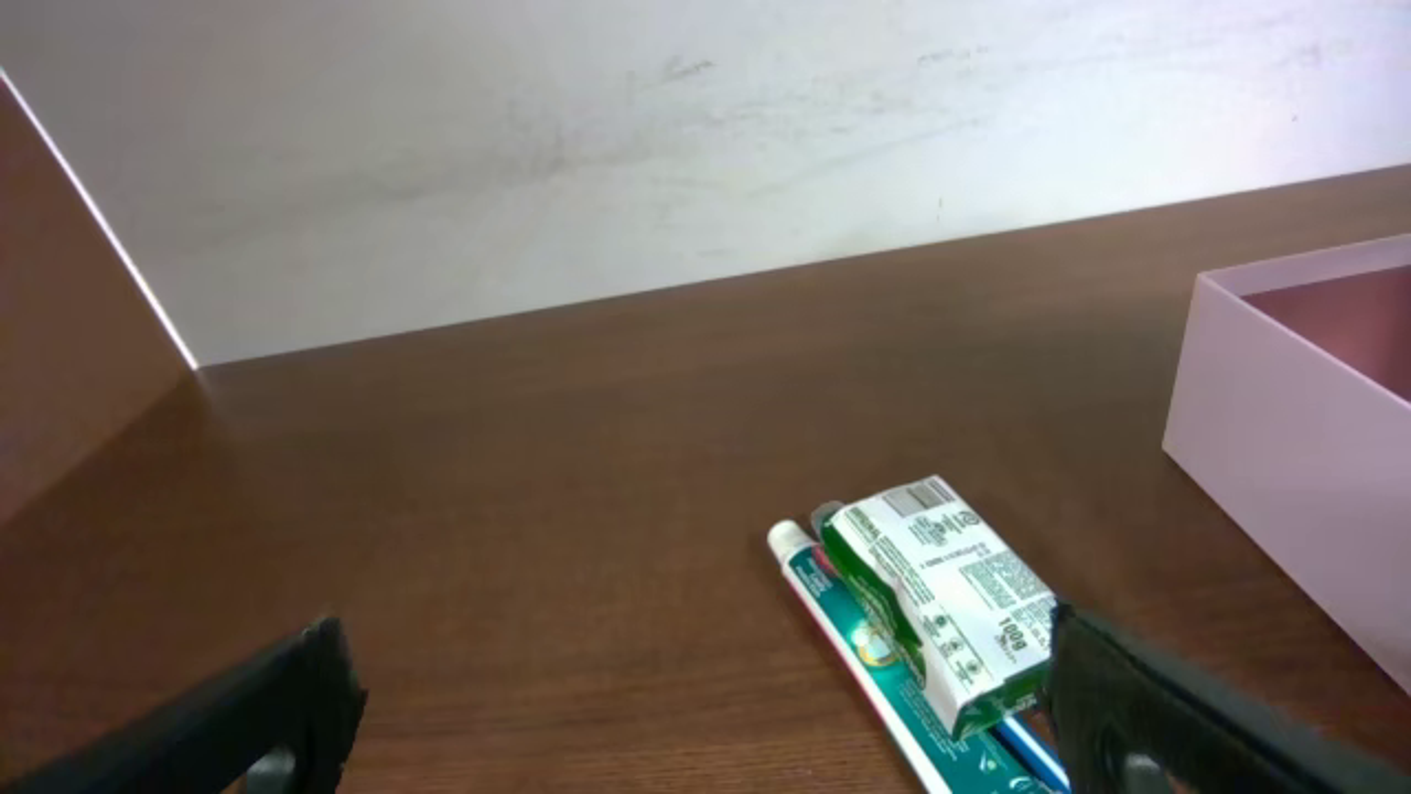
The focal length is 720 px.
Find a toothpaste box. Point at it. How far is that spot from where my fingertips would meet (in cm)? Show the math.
Where the fingertips would meet: pixel (700, 651), depth ≈ 9.5 cm
Toothpaste box: pixel (949, 592), depth ≈ 24.3 cm
Ahead = object depth - fingertip depth = 24.3 - 9.5 = 14.8 cm
Right of the fingertips ≈ 8.3 cm
Down from the fingertips ≈ 3.2 cm
Total distance = √(ahead² + right² + down²) = √(14.8² + 8.3² + 3.2²) = 17.3 cm
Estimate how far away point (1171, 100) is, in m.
0.54
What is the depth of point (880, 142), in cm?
56.2
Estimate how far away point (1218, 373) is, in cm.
29.4
